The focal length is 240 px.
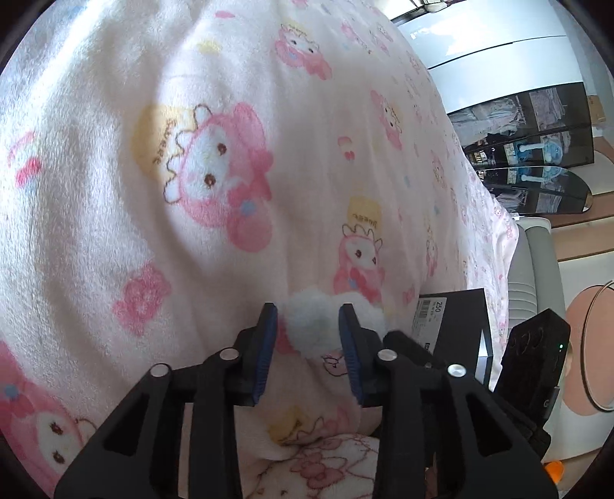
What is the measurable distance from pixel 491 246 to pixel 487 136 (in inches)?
46.06

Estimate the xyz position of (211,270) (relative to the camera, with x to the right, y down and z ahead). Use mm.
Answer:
(-47, 10, 112)

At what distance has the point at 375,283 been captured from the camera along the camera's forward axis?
0.212 meters

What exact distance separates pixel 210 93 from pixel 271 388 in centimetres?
17.9

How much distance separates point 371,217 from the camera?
0.698 ft

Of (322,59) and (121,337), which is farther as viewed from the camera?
(322,59)

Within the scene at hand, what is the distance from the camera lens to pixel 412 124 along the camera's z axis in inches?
13.92

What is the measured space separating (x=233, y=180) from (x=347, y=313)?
9.0 centimetres

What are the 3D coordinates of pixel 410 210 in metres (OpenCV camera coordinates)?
(0.136, -0.052, 0.281)

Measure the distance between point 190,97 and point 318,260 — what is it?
0.441 ft

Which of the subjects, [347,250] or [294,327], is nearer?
[294,327]

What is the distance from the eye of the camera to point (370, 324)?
0.159 metres

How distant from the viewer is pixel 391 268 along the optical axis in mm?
234

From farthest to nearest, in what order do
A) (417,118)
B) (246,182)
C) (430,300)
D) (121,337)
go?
(417,118)
(430,300)
(246,182)
(121,337)

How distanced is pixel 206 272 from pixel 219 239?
0.72 inches

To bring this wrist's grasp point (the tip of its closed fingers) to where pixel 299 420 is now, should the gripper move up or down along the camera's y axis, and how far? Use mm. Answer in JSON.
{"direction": "down", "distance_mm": 83}

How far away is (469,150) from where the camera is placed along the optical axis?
59.48 inches

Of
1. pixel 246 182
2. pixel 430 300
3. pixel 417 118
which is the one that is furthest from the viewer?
pixel 417 118

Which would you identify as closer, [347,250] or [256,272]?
[256,272]

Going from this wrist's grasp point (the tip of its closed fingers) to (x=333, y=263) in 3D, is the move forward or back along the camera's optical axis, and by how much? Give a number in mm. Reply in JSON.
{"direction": "forward", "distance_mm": 46}

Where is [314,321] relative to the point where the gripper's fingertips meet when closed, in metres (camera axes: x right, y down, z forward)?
(0.006, 0.009, 0.009)

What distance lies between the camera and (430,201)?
0.353 metres

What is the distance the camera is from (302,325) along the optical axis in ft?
0.455

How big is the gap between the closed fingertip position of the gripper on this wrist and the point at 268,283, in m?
0.026

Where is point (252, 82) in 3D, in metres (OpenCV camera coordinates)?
(-0.035, -0.113, 0.127)

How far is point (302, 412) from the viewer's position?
0.446 feet

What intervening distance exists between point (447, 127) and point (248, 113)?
2.992 feet
